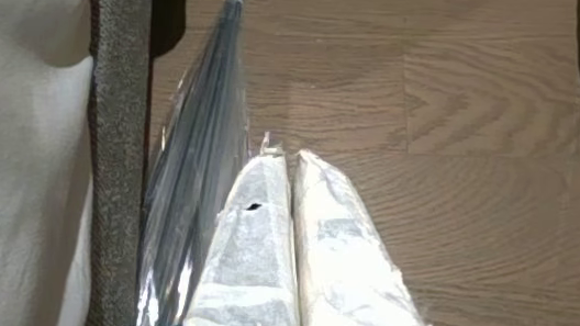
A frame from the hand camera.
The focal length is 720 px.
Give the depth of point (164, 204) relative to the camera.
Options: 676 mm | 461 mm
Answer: 676 mm
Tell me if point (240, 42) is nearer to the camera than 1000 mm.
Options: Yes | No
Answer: Yes
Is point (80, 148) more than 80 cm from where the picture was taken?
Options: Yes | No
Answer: No
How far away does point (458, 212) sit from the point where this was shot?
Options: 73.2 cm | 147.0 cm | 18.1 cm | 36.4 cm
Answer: 73.2 cm
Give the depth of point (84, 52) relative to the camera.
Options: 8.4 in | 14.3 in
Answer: 14.3 in
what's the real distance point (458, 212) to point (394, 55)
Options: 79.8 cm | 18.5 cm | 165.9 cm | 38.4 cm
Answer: 18.5 cm
